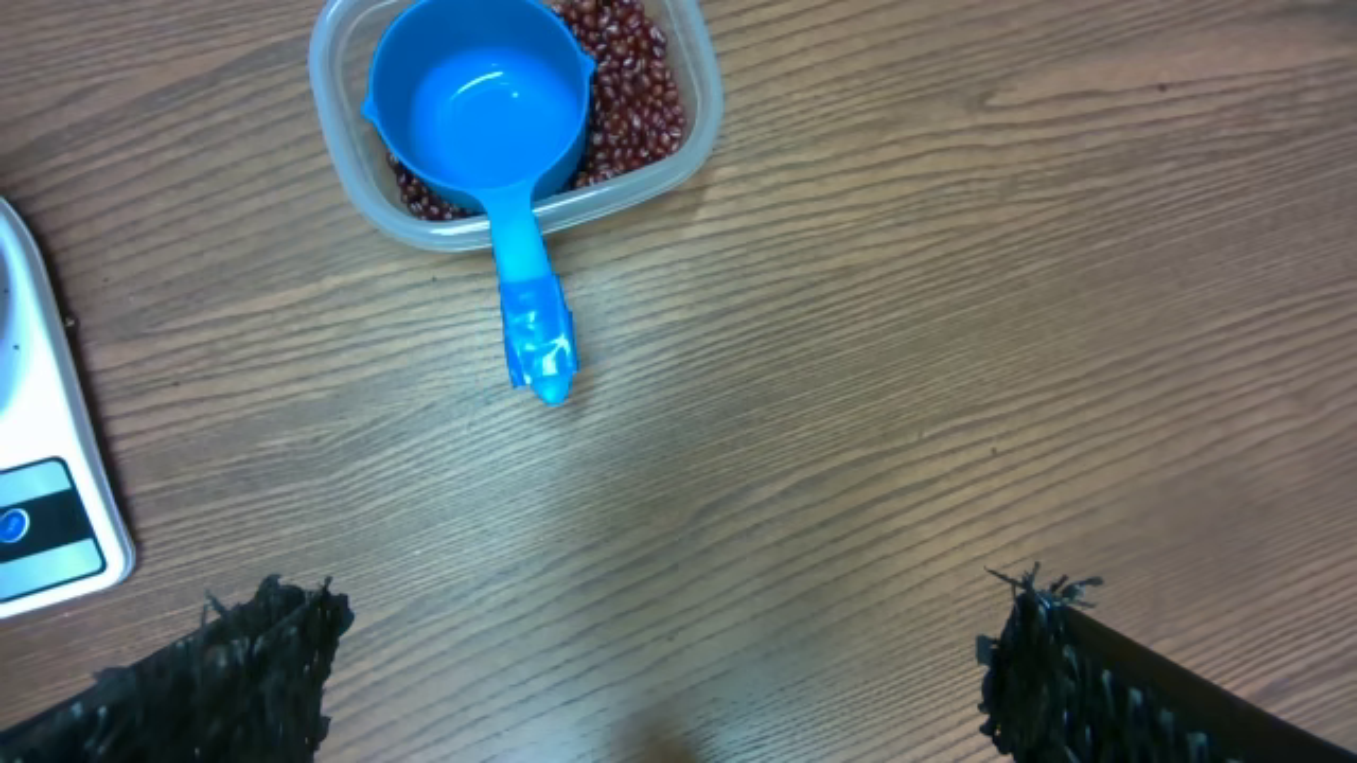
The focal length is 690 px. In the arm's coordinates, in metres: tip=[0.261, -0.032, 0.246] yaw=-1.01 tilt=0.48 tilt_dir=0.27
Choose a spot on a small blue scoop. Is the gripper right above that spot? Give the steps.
Small blue scoop: pixel (482, 66)
Spot straight below the gripper: (598, 461)
Gap right in the image ≈ -0.058 m
Gap up in the image ≈ 0.186 m
Image right, in the arm's axes = (cos(yaw), sin(yaw)) = (cos(-1.01), sin(-1.01)) = (0.532, -0.847)
Image up, in the arm's axes = (-sin(yaw), cos(yaw)) = (0.847, 0.532)
Move = gap right × image right + gap up × image up = -0.058 × (0.532, -0.847) + 0.186 × (0.847, 0.532) = (0.127, 0.148) m
Goal = tip + move = (0.261, -0.032) + (0.127, 0.148) = (0.388, 0.116) m
Length of the move = √(0.127² + 0.148²) = 0.195 m
Lined up (within 0.02 m)? 0.195 ≥ 0.02, so no
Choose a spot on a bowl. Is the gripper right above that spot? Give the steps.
Bowl: pixel (582, 210)
Spot straight below the gripper: (598, 461)
Gap right in the image ≈ -0.011 m
Gap up in the image ≈ 0.111 m
Image right, in the arm's axes = (cos(yaw), sin(yaw)) = (cos(-1.01), sin(-1.01)) = (0.532, -0.847)
Image up, in the arm's axes = (-sin(yaw), cos(yaw)) = (0.847, 0.532)
Move = gap right × image right + gap up × image up = -0.011 × (0.532, -0.847) + 0.111 × (0.847, 0.532) = (0.088, 0.068) m
Goal = tip + move = (0.261, -0.032) + (0.088, 0.068) = (0.349, 0.036) m
Length of the move = √(0.088² + 0.068²) = 0.111 m
Lined up (within 0.02 m)? 0.111 ≥ 0.02, so no
